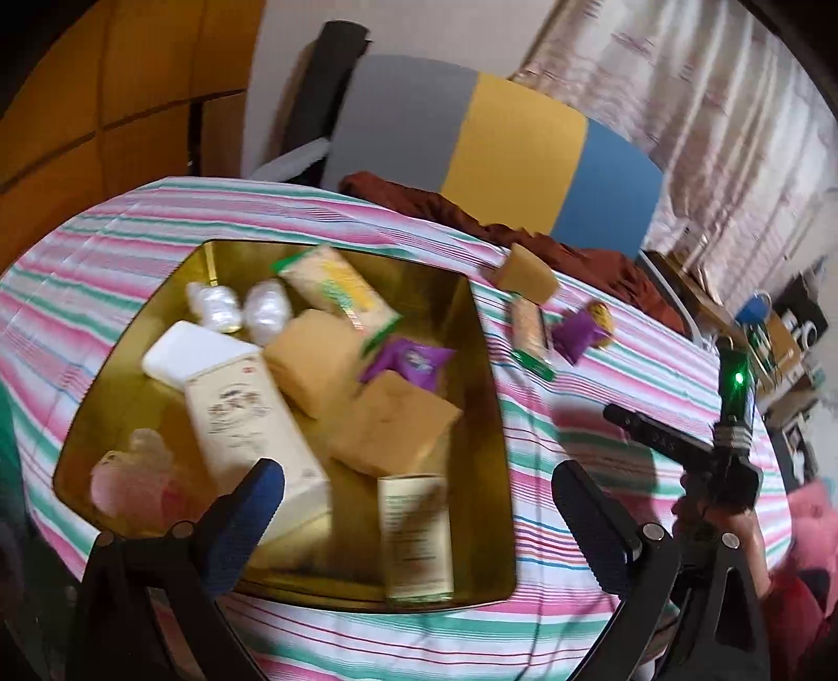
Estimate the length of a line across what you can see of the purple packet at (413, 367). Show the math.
True span ~ 5.2 cm
Opposite edges: (374, 357), (439, 374)
Span in the image = sqrt((439 - 374)**2 + (374 - 357)**2) = 67 px
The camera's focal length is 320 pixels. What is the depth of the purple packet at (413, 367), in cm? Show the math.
Distance = focal length * true span / span in the image = 320 * 5.2 / 67 = 24.8 cm
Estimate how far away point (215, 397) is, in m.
0.153
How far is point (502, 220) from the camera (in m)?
0.919
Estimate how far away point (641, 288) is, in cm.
69.2
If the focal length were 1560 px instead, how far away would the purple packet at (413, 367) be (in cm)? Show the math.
Distance = focal length * true span / span in the image = 1560 * 5.2 / 67 = 121.1 cm
